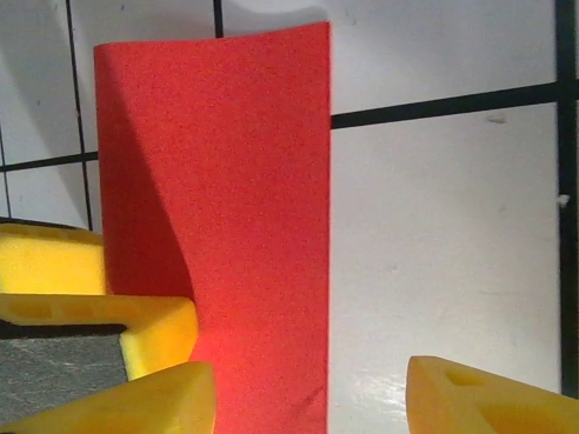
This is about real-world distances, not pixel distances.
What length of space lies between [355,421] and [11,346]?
0.093 meters

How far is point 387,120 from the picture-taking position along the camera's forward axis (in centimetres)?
11.7

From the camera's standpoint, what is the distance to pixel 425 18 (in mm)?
108

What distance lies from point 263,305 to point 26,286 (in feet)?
0.307

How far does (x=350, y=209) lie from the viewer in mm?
128

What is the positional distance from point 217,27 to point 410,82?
0.073 metres

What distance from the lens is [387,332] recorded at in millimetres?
125

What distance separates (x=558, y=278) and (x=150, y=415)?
3.29 inches

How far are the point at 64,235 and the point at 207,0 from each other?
0.105m

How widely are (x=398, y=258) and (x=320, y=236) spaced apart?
0.079 feet

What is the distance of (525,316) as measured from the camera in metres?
0.102

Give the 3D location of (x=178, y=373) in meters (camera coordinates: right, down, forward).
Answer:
(-0.020, 0.028, 0.084)

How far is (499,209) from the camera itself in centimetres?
10.2

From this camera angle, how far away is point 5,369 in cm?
10.8

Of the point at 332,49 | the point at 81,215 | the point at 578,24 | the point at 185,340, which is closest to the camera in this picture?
the point at 578,24

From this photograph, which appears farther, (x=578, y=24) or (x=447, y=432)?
(x=578, y=24)

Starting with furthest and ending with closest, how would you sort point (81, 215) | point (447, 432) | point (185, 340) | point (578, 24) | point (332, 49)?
point (81, 215), point (185, 340), point (332, 49), point (578, 24), point (447, 432)

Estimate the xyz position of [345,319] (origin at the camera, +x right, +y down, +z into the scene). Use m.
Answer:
(0.016, 0.029, 0.133)

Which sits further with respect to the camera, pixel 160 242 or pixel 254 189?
pixel 160 242

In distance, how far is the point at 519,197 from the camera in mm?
99

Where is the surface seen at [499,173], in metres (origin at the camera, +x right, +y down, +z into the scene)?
(0.046, -0.010, 0.102)

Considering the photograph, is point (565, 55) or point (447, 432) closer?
point (447, 432)

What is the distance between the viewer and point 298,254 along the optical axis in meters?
0.139
